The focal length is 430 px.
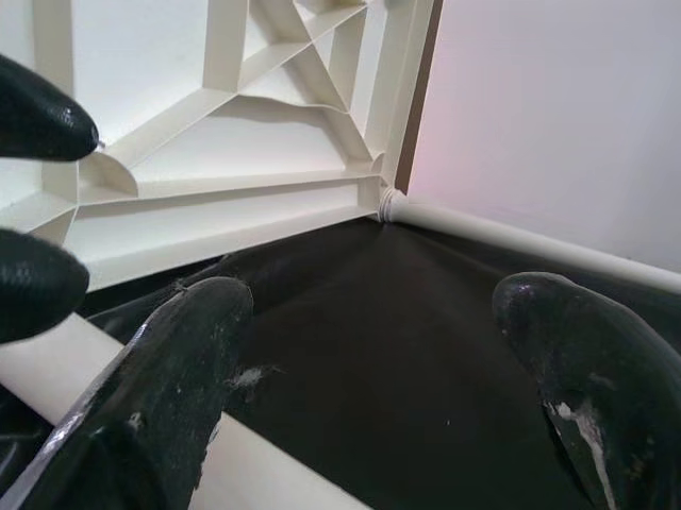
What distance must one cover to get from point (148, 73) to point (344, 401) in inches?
8.41

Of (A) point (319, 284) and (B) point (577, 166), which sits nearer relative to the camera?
(A) point (319, 284)

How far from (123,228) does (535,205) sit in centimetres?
58.9

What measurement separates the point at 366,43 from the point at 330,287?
288 mm

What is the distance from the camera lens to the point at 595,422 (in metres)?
0.068

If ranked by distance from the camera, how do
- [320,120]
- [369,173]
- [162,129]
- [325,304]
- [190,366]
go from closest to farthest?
[190,366]
[162,129]
[325,304]
[320,120]
[369,173]

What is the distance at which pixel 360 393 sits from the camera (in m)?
0.231

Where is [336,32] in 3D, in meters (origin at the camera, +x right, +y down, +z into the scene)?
(-0.004, -0.192, 0.380)

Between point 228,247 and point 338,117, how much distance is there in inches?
7.52

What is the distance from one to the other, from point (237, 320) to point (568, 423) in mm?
65

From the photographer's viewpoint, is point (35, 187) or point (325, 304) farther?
point (325, 304)

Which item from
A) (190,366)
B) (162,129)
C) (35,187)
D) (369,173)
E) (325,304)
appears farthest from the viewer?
(369,173)

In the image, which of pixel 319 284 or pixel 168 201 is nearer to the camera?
pixel 168 201

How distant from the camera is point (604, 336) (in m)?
0.069

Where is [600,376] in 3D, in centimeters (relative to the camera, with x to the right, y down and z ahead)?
(4.1, 2.0, 6.8)

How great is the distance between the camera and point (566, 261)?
0.525 meters

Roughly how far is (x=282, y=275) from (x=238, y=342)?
0.898 feet

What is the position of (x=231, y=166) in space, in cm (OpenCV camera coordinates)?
(-8.3, -6.2, 32.5)

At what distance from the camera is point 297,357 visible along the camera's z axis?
255mm

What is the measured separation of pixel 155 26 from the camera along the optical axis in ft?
0.801

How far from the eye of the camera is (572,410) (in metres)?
0.074

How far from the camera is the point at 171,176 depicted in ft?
0.914

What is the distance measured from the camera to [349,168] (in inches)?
20.31
